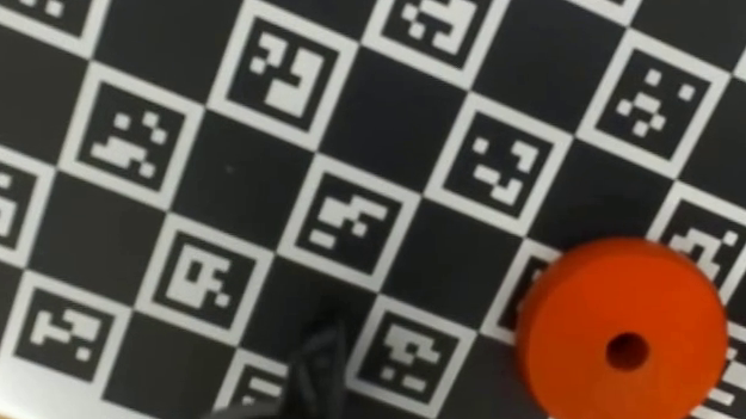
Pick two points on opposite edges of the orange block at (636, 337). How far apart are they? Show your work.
Physical size ≈ 3.6 cm
Endpoints: (516, 343), (727, 333)
Size in the image = √((727 - 516)² + (343 - 333)²) = 211 px
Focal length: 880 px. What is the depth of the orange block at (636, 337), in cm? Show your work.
Depth = focal length × physical size / size in the image = 880 × 3.6 / 211 = 15.0 cm
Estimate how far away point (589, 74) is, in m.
0.148
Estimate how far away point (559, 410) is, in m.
0.156
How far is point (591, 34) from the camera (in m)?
0.146
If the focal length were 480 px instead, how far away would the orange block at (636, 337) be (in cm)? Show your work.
Depth = focal length × physical size / size in the image = 480 × 3.6 / 211 = 8.2 cm
